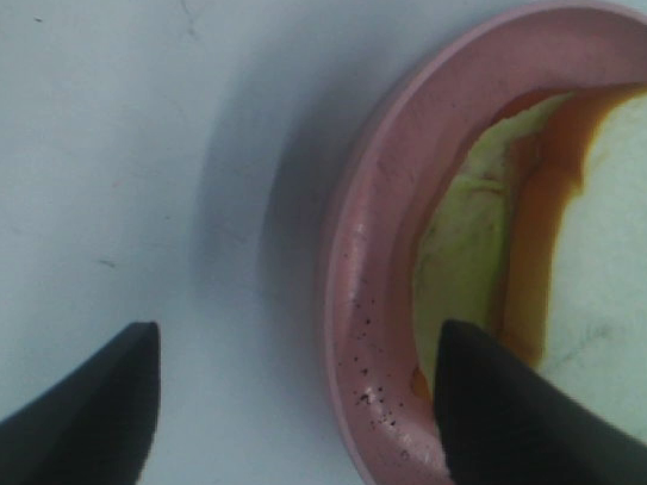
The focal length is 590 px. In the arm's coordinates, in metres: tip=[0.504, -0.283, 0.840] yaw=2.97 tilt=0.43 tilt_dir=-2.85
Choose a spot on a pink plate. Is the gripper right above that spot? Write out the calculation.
Pink plate: at (568, 43)
Where the gripper would land: (197, 261)
Gap right in the image ≈ 0.136 m
Gap up in the image ≈ 0.075 m
Image right, in the arm's axes = (cos(yaw), sin(yaw)) = (cos(2.97), sin(2.97)) = (-0.985, 0.171)
Image up, in the arm's axes = (-sin(yaw), cos(yaw)) = (-0.171, -0.985)
Move = gap right × image right + gap up × image up = 0.136 × (-0.985, 0.171) + 0.075 × (-0.171, -0.985) = (-0.147, -0.051) m
New position = tip + move = (0.504, -0.283) + (-0.147, -0.051) = (0.357, -0.334) m
Distance to move = √((-0.147)² + (-0.051)²) = 0.156 m
Lined up (within 0.02 m)? 0.156 ≥ 0.02, so no
